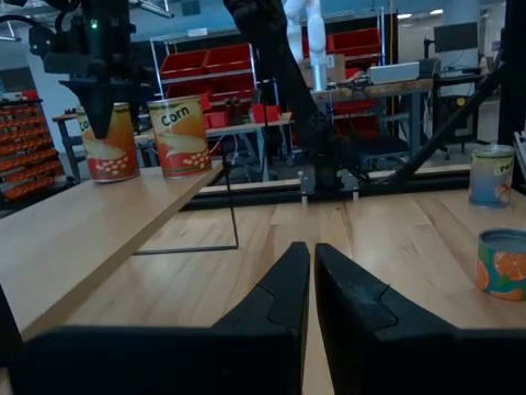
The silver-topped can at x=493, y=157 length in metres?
0.109
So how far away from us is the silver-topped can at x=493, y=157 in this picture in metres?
0.603
